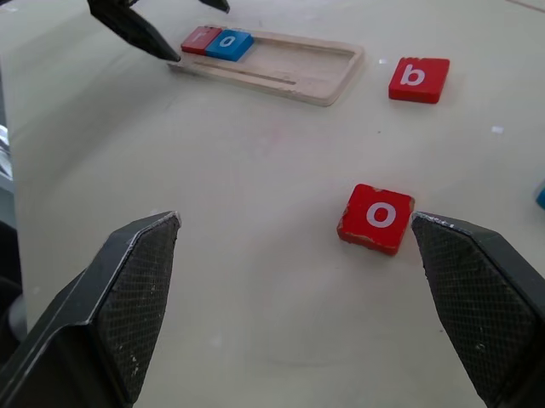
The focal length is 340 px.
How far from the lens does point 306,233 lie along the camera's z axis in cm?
18.2

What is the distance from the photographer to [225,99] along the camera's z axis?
0.26 metres

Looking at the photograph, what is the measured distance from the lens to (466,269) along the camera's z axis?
0.07 m

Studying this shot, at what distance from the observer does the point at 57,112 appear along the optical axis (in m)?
0.32

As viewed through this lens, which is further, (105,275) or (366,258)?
(366,258)

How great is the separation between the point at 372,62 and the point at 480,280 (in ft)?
0.69

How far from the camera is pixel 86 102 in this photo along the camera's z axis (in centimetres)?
31.3

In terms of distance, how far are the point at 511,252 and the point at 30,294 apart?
25.3 centimetres

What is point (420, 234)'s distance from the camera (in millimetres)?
99

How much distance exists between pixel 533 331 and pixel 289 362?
110 millimetres

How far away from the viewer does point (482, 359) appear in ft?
0.23

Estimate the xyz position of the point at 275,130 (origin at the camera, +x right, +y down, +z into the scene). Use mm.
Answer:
(5, -51, 231)

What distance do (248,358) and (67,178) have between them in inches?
8.09

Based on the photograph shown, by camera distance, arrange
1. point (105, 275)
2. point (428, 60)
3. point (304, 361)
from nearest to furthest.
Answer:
point (105, 275)
point (304, 361)
point (428, 60)

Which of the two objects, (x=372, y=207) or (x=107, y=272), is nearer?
(x=107, y=272)

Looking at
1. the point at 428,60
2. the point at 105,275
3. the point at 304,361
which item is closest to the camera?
the point at 105,275

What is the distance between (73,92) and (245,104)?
195mm

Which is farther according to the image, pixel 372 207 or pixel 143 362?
pixel 372 207

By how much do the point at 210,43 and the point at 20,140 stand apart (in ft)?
0.66

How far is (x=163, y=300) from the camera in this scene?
3.36 inches

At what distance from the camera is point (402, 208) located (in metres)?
0.16

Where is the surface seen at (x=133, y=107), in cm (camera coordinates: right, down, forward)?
(-11.7, -8.4, 29.2)

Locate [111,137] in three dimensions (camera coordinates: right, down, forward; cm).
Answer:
(-13.1, -5.6, 27.9)
